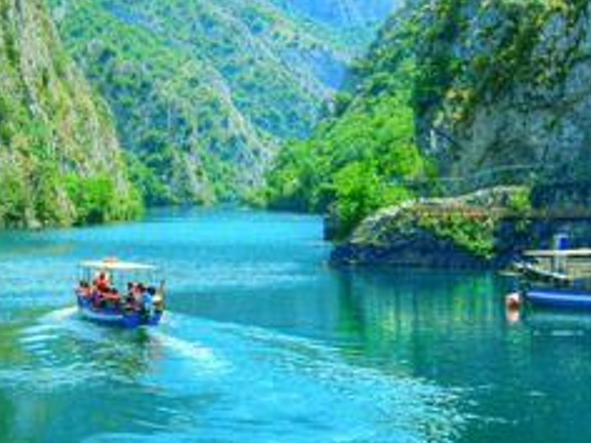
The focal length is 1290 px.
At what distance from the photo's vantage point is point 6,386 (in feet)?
152

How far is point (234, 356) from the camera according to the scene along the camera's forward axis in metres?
55.3

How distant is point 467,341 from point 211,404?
819 inches

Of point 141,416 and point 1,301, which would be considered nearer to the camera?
point 141,416

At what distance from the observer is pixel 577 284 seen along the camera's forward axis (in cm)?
8009

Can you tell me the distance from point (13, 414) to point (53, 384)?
19.4 feet

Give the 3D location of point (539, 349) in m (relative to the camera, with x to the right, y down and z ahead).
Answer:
(10.71, 5.67, 60.62)

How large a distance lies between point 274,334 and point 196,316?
746 centimetres

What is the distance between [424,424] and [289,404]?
497 centimetres

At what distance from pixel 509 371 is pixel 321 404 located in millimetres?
11202

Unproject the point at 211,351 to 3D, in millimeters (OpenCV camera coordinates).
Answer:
(-3698, 5642, 56436)

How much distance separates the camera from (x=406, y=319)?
7071 cm

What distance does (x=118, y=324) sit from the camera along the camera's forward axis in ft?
206

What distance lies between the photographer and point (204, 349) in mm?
57104

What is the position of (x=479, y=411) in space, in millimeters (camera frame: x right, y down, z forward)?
(6015, 6349, 45133)

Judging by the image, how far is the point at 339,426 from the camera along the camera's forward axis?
4180cm

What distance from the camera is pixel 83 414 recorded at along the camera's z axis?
4194 cm

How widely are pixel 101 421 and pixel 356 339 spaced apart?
23.0m

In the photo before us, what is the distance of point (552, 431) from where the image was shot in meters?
41.9
